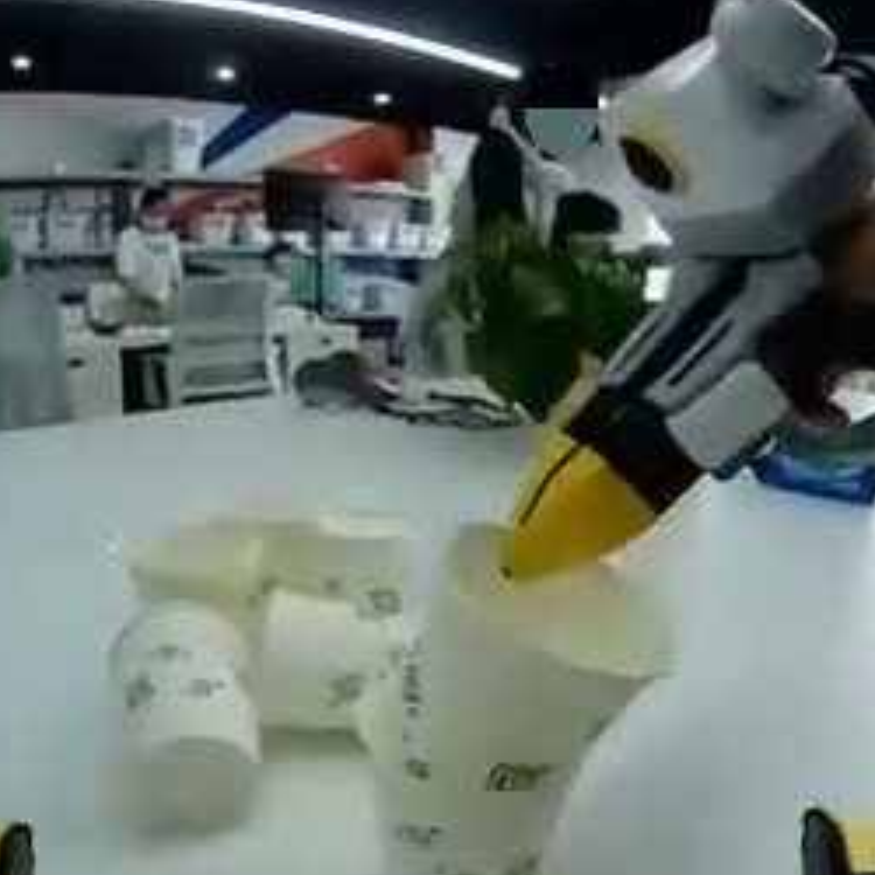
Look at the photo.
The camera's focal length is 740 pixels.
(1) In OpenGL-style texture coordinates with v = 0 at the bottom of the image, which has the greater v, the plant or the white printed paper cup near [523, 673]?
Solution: the plant
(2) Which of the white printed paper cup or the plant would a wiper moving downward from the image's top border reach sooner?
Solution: the plant
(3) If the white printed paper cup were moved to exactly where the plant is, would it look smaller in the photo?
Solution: yes
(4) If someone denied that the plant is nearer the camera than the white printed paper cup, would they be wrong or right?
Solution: right
